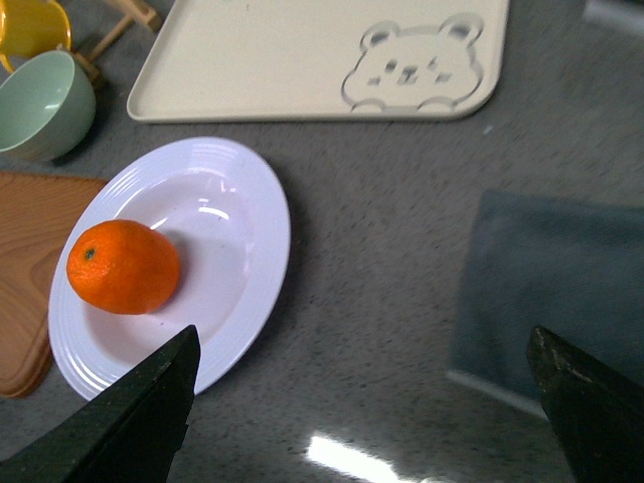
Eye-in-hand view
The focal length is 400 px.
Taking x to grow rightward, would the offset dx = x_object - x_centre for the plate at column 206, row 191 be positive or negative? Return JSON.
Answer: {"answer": "negative"}
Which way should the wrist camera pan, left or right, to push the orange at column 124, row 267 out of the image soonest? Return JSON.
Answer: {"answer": "right"}
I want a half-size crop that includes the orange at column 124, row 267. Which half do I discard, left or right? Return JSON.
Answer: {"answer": "right"}
